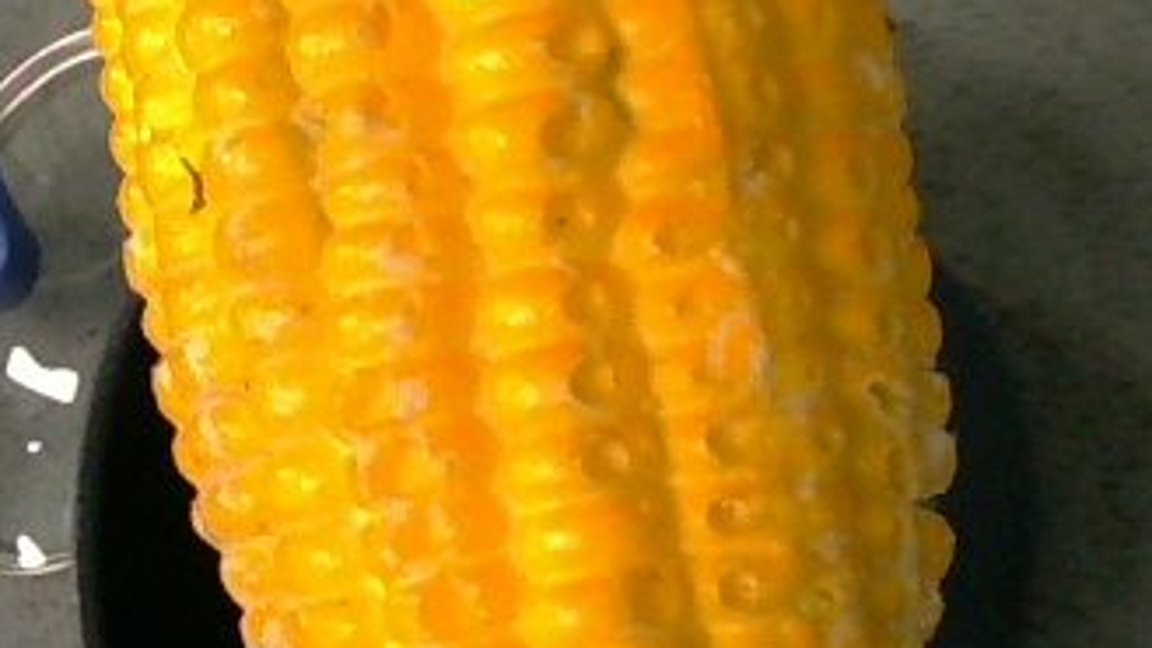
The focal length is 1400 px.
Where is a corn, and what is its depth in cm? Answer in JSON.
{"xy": [530, 267], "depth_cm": 7.0}
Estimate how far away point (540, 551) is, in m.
0.070
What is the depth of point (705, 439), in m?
0.070
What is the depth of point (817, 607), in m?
0.072
